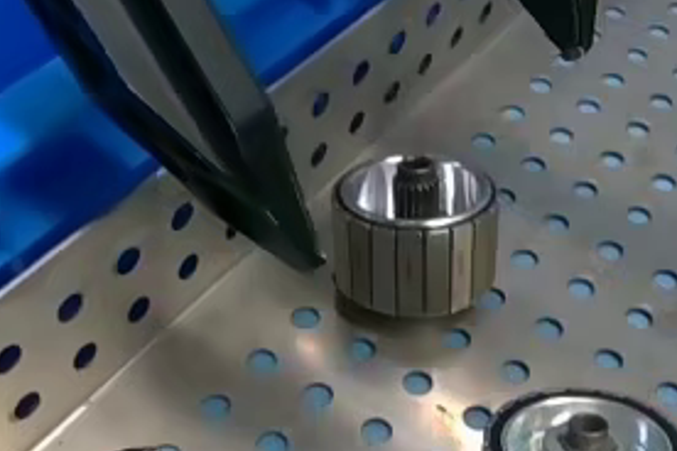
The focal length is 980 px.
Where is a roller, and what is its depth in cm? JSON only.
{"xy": [415, 231], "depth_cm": 21.2}
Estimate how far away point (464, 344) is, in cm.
23.2
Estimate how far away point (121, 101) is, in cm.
14.9
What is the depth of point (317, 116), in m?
0.235
